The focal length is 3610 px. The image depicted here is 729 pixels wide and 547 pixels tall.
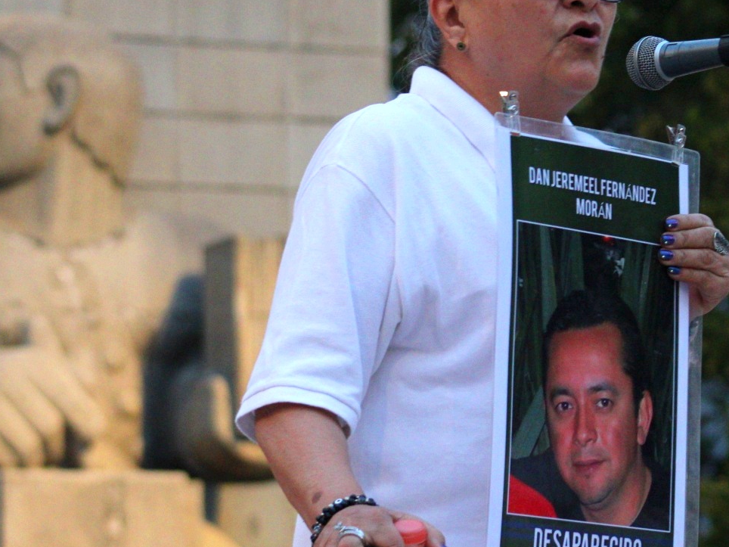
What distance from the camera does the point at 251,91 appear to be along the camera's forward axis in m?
16.1

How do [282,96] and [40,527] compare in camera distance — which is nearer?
[40,527]

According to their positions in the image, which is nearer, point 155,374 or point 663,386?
point 663,386

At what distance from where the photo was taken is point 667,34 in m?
23.0

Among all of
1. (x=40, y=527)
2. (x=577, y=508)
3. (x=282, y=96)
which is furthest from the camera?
(x=282, y=96)

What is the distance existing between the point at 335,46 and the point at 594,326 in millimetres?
11455

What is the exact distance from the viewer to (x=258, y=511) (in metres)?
15.1

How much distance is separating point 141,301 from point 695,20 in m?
8.33

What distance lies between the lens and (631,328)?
5.07m

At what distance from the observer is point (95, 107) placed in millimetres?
14850

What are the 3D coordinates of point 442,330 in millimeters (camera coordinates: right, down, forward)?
(105, 78, 4915)

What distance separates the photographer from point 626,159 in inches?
204

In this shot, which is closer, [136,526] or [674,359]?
[674,359]

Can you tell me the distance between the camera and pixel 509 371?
4.78 m

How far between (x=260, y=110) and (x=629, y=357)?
11.1 m

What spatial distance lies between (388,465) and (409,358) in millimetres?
163

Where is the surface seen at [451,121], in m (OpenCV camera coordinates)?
(0.12, -0.22, 5.19)

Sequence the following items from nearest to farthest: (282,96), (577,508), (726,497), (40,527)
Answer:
1. (577,508)
2. (40,527)
3. (282,96)
4. (726,497)

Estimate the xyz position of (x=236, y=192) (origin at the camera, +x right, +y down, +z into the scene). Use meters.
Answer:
(-0.57, -0.36, 15.99)

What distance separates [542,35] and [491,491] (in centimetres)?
80

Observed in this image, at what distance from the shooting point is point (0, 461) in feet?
44.6

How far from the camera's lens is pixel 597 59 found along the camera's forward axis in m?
5.24

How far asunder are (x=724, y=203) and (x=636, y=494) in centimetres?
1630
